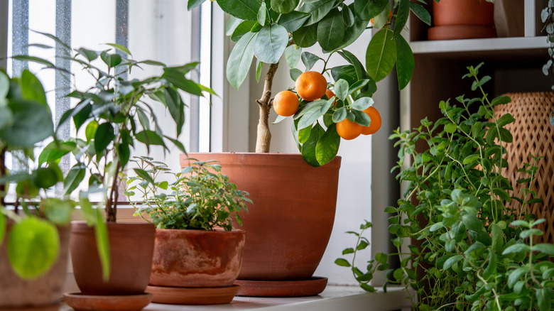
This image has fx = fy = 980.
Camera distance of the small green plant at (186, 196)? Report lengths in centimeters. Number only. 131.4
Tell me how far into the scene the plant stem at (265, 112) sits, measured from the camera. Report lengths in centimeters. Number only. 146.2
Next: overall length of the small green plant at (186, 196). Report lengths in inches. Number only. 6.3
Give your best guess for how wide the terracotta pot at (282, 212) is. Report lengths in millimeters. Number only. 187
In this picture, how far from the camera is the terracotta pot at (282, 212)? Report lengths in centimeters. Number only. 140.0
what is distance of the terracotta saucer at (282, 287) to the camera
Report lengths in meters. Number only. 1.389
